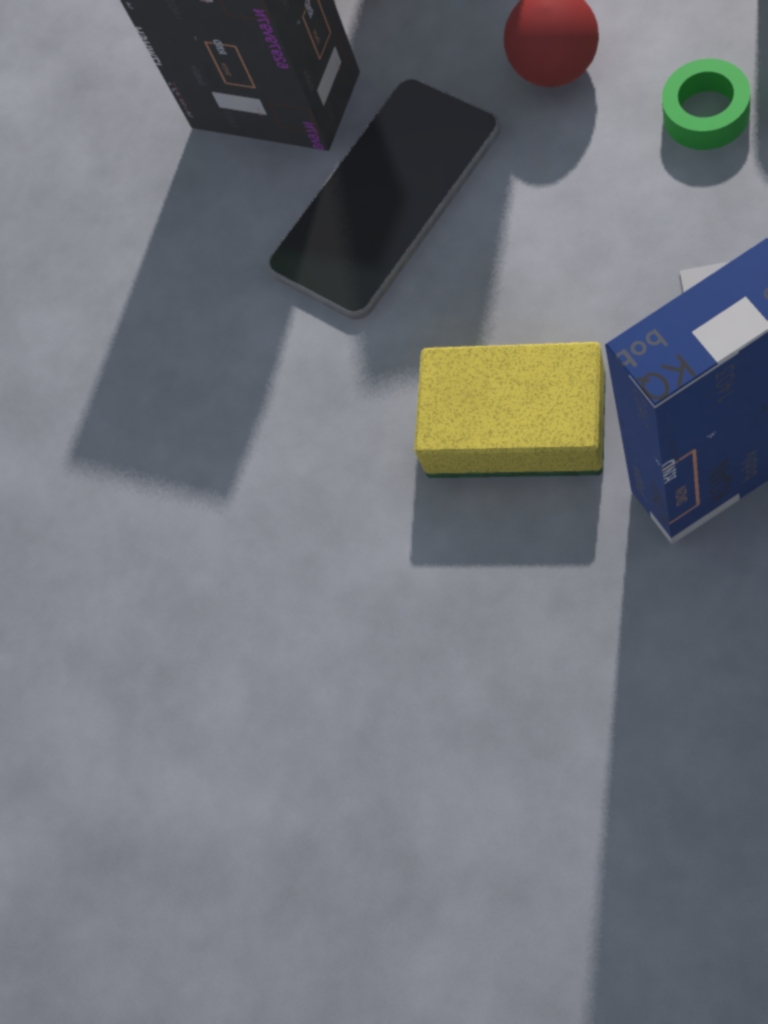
What's the 3D distance the box at [697, 396] to the phone at [384, 198]? Tell me briefly.
Answer: About 31.7 centimetres.
Estimate depth: the box at [697, 396]. Tell me briefly.
Answer: Maybe 66.1 centimetres.
I'm wondering how far the sponge at [511, 411] is from the spot at [75, 870]. Tell me briefly.
Answer: That's roughly 33.8 centimetres.
how far away is the spot at [367, 168] from the ball at [551, 40]
Tell me briefly.
Answer: Estimated: 13.3 centimetres.
